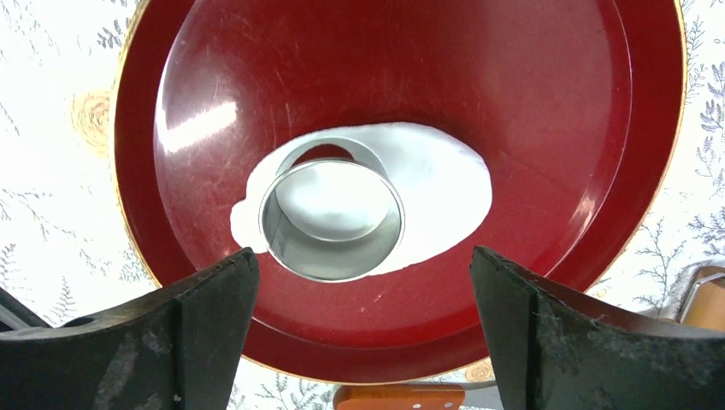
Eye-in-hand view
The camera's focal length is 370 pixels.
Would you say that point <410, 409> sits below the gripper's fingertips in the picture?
yes

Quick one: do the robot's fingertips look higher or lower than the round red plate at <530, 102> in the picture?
lower

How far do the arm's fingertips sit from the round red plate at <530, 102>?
approx. 13.8 cm

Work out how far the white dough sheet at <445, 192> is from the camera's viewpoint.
approx. 20.4 cm

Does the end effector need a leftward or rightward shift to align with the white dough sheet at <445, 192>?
right

